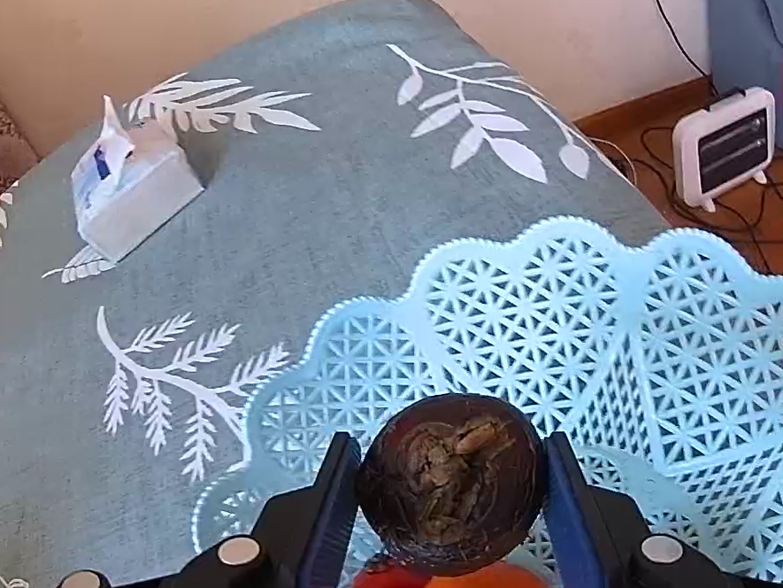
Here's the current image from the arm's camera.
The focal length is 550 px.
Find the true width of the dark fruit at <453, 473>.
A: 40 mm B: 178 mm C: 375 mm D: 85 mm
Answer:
A
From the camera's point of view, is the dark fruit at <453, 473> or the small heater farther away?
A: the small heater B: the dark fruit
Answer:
A
